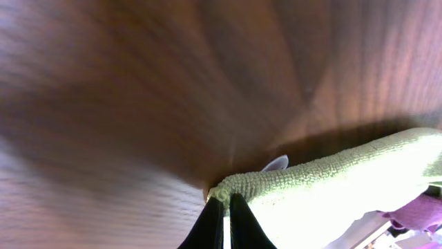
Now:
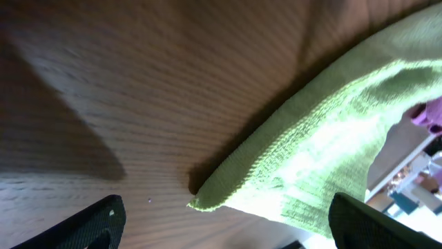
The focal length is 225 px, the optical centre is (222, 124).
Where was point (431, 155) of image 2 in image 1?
[394, 237]
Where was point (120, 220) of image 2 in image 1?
on the gripper
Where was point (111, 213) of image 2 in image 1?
on the gripper
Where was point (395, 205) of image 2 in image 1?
out of view
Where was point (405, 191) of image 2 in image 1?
out of view
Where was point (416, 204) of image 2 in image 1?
out of view
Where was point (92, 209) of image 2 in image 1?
on the gripper
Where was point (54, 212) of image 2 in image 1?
out of view
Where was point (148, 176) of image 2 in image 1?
out of view
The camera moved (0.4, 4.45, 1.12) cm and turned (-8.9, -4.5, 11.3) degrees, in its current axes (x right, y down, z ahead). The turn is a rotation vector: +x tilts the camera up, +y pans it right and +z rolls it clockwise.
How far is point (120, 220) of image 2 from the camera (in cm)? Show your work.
Match in image 1: it moves with the camera, so can't triangulate
Depth ~ 9.5 cm
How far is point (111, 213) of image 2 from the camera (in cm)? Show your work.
Match in image 1: it moves with the camera, so can't triangulate
Depth ~ 8.7 cm
